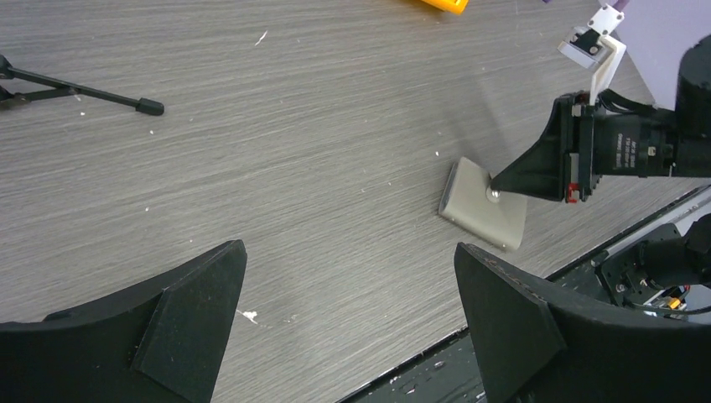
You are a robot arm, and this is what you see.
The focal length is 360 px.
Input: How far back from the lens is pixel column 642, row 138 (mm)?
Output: 301 mm.
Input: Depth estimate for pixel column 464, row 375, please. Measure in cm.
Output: 36.9 cm.
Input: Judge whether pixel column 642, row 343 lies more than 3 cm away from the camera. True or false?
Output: True.
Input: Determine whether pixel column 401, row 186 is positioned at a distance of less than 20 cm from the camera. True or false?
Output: False.
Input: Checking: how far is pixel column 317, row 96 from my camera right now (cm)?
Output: 40.3 cm.
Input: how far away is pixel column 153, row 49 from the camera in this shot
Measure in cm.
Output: 35.2 cm.
